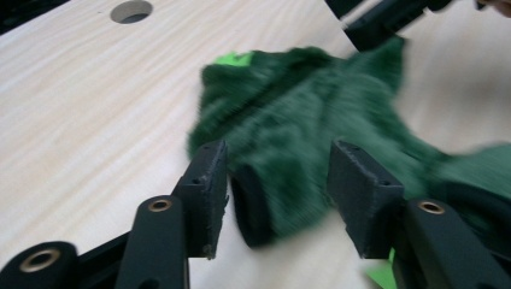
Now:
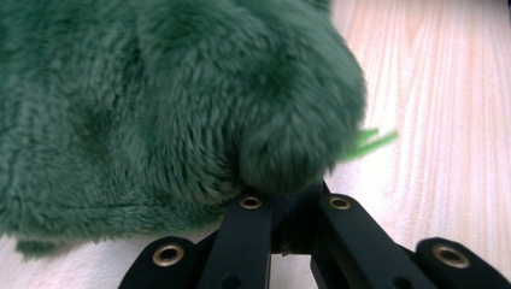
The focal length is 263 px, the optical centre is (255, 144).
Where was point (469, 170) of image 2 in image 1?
out of view
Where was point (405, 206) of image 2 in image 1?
out of view
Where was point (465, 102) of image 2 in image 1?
out of view
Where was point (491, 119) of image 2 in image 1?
out of view
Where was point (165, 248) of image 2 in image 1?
on the gripper
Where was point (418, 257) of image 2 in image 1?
on the gripper
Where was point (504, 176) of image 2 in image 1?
out of view
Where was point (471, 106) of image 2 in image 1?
out of view
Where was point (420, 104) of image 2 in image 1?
out of view
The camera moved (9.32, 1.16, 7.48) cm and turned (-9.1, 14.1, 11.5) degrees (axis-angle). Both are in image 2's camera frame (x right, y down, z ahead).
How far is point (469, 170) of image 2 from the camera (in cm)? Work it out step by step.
In image 1: out of view, so can't triangulate
Depth ≈ 13.1 cm
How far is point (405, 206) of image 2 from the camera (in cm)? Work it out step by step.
In image 1: out of view, so can't triangulate
Depth ≈ 12.0 cm
